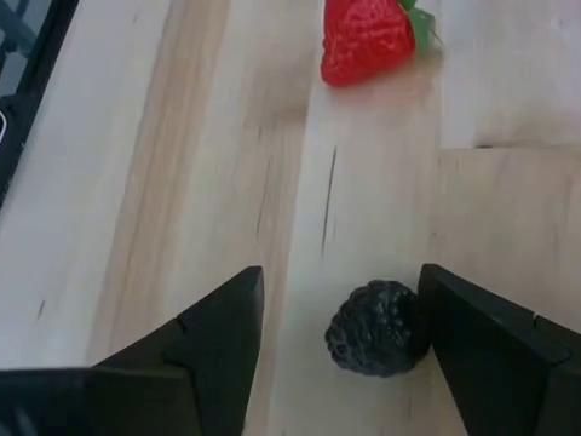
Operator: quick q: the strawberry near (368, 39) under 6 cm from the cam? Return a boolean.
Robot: false
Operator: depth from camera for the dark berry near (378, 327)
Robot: around 9.6 cm
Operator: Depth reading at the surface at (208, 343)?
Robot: around 6.6 cm
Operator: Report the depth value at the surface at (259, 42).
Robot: around 16.1 cm
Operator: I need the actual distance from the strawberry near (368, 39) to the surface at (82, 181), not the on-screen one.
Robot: around 13.2 cm
